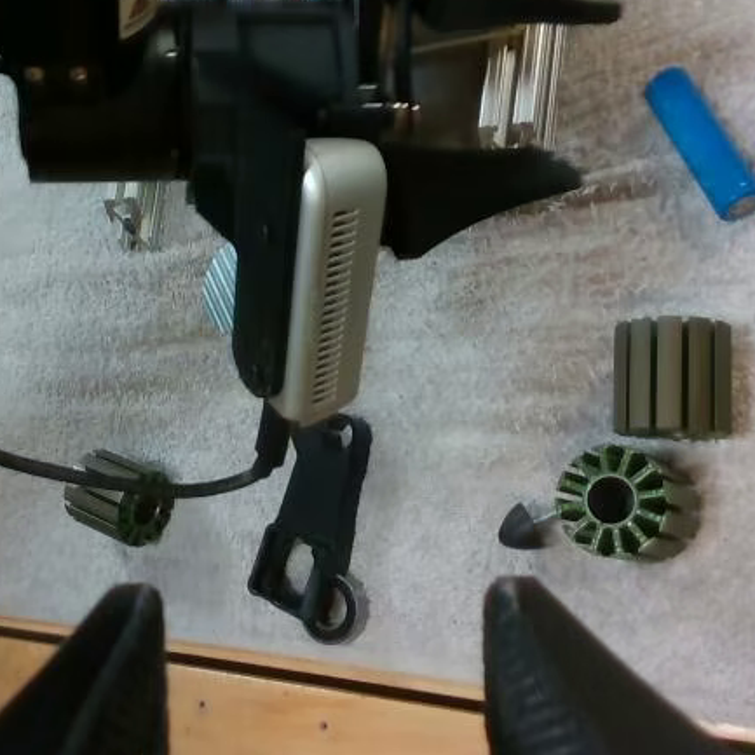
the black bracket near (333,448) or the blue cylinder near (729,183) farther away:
the black bracket
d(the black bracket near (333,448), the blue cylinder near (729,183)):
19.6 centimeters
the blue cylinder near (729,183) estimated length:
6.6 centimeters
